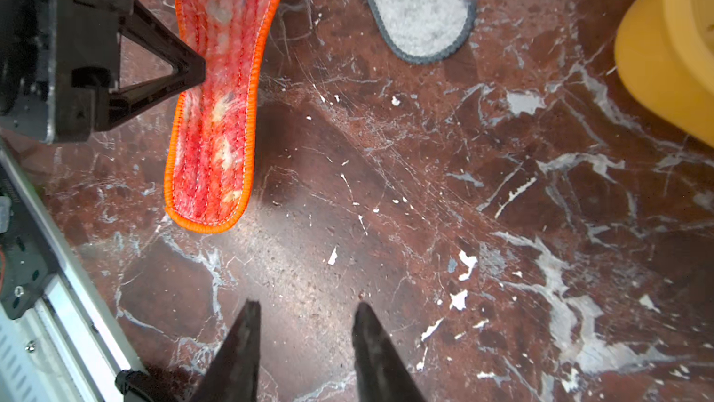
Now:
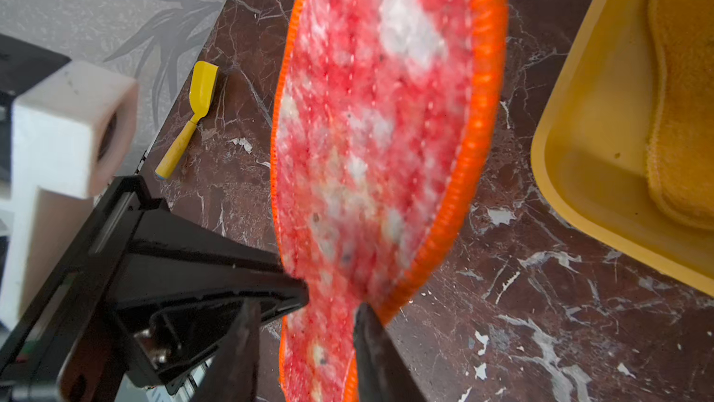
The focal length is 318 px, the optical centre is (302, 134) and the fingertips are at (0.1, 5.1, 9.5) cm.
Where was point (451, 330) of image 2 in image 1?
[427, 249]
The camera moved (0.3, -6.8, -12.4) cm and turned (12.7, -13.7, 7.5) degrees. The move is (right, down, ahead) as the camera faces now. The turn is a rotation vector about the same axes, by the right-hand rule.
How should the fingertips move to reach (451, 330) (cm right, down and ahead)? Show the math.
Match in image 1: (427, 249)
Lens distortion: small
With the camera's turn undone = (427, 249) rotated by (-12.7, 13.7, -7.5) degrees = (574, 335)
Disparity in x = 574 - 451 = 123 px
Pixels from centre = 574 - 302 = 272 px
Depth = (focal length * move right - pixels from centre * move ahead) / disparity = (318 * 0.3 - 272 * (-12.4)) / 123 = (95.4 - (-3372.8)) / 123 = 3468.2 / 123 = 28.2 cm
Right of the camera ≈ 13.3 cm
Down from the camera ≈ 16.3 cm
From the fingertips = (right, down, depth) - fingertips = (13.3, 16.3, 28.2) - (0.1, 5.1, 9.5) = (13.2, 11.2, 18.7) cm
If I closed now, would that point be between the fingertips? no
